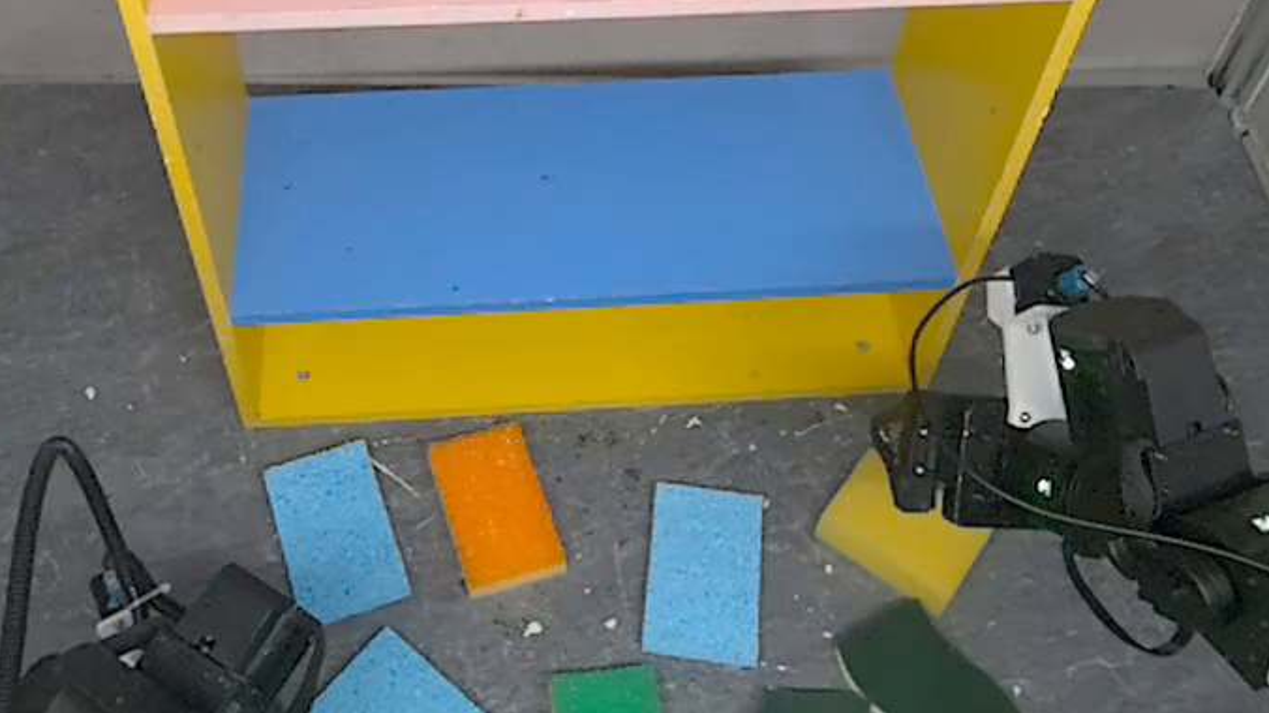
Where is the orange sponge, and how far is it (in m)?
(507, 528), 0.944 m
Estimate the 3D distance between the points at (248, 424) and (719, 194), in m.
0.379
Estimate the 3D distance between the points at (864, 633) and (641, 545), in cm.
15.8
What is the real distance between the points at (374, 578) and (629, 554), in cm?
17.6
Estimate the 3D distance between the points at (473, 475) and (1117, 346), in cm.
48.2
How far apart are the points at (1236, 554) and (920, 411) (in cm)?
19.8
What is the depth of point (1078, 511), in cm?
66.0
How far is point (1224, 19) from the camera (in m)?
1.227
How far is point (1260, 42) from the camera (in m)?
1.207
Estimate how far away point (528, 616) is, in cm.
91.6
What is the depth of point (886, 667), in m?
0.878
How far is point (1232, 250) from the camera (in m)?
1.123
